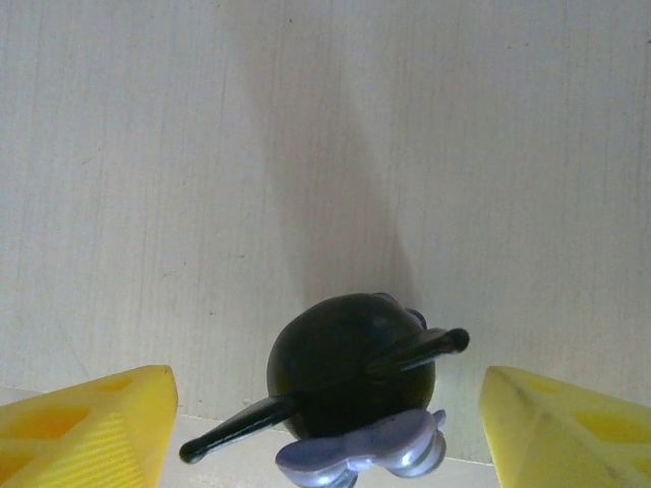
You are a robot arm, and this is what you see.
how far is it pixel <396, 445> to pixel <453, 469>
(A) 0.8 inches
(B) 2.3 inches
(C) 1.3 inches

B

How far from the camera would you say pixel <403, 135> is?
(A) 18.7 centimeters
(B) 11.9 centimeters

B

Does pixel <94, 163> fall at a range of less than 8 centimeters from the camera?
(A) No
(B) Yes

A

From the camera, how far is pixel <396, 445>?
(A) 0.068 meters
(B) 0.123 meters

A

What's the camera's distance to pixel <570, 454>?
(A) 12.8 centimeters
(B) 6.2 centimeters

B

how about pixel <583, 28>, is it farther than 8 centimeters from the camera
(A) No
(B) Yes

B

